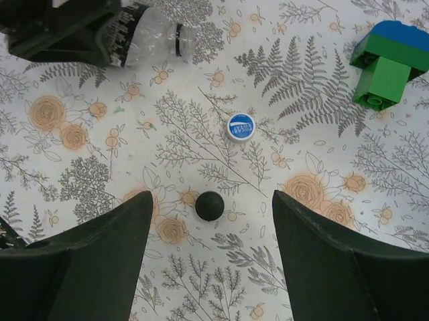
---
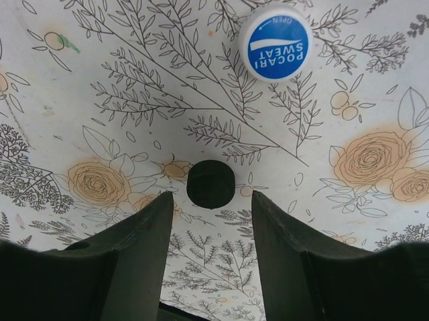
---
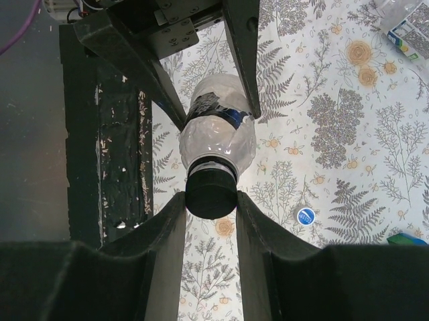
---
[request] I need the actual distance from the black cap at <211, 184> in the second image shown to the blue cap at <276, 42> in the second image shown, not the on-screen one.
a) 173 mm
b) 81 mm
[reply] b
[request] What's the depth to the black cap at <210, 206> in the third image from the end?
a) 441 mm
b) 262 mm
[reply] b
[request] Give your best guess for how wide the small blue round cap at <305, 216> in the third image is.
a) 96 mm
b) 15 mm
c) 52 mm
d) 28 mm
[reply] d
